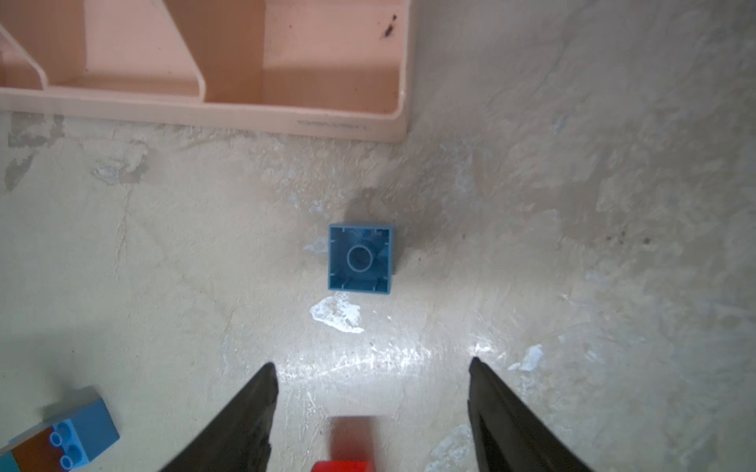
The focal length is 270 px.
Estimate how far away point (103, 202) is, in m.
0.179
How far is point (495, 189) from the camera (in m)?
0.145
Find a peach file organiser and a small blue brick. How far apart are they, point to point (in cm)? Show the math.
Peach file organiser: pixel (277, 66), depth ≈ 14.2 cm
Small blue brick: pixel (360, 244), depth ≈ 13.6 cm
Offset in the image plane ≈ 9.9 cm
Depth offset = 14.2 − 13.6 = 0.6 cm
Total distance = √(offset in the image plane² + depth offset²) = √(9.9² + 0.6²) = 9.9 cm
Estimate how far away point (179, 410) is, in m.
0.186
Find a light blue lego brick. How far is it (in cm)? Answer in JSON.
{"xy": [85, 433], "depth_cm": 18.0}
